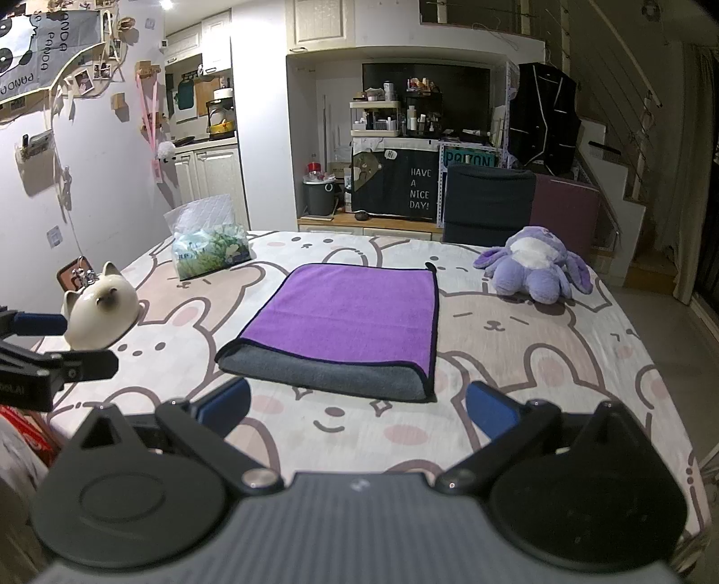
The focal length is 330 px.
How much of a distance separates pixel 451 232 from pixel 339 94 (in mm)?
1703

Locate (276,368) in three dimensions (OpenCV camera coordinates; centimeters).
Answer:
(-11.1, 8.6, 43.4)

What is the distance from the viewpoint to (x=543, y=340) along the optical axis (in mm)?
484

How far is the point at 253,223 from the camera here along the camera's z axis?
2588 millimetres

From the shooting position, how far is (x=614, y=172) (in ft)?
5.451

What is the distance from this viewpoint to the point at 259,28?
1.655m

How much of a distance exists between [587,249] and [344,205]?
184.4 centimetres

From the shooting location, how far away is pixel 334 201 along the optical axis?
2478mm

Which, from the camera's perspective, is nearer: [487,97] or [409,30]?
[409,30]

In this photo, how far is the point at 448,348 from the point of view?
0.483 metres

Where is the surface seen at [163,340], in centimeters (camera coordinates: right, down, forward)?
(-33.8, 6.1, 50.6)

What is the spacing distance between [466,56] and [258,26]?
4.728 ft

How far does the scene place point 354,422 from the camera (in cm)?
38.0

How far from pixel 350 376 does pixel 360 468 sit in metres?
0.126

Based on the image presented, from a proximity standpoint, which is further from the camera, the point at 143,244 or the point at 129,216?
the point at 143,244

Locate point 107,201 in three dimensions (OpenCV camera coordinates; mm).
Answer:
(-907, -370, 906)

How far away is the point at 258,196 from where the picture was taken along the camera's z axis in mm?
2436

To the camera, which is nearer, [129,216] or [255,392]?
[255,392]

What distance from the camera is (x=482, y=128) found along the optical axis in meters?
2.149

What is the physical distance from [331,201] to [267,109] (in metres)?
0.857

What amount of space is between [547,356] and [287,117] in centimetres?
224.5

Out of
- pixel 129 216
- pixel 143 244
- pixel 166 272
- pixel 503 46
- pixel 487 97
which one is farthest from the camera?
pixel 487 97

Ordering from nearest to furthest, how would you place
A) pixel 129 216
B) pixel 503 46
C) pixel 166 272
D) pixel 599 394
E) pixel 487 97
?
pixel 599 394, pixel 166 272, pixel 129 216, pixel 503 46, pixel 487 97
